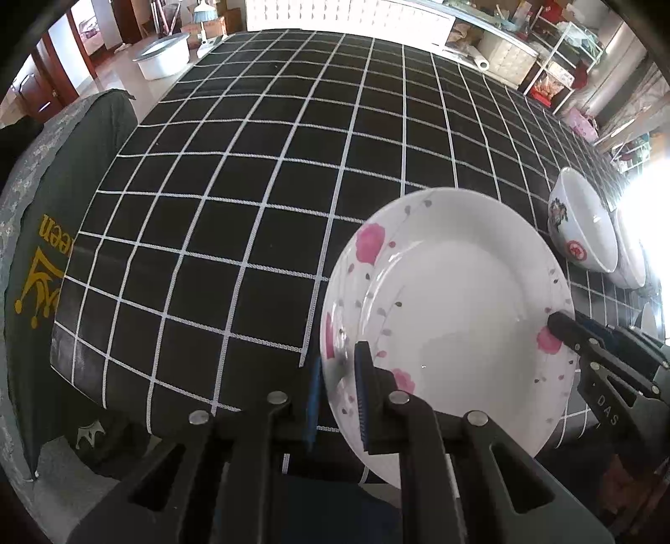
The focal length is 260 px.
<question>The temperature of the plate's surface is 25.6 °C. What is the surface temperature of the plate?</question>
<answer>The plate's surface is at 25.6 °C.</answer>
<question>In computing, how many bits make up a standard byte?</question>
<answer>A standard byte is made up of eight bits.</answer>
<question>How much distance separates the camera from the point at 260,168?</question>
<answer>approximately 0.187m</answer>
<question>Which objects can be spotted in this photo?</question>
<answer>There is a plate, white bowls, a checked tablecloth, black gripper jaws, a dark green cloth item with yellow lettering, a white tub and a shelf rack.</answer>
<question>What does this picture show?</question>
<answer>A wide-angle view shows black gripper jaws at a floral white plate on a table with a black and white grid cloth, with bowls to the right and a room behind.</answer>
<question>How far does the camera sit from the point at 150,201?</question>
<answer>approximately 0.170m</answer>
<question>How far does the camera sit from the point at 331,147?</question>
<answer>approximately 0.200m</answer>
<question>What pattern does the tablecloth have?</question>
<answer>It has a grid of white lines on a black background.</answer>
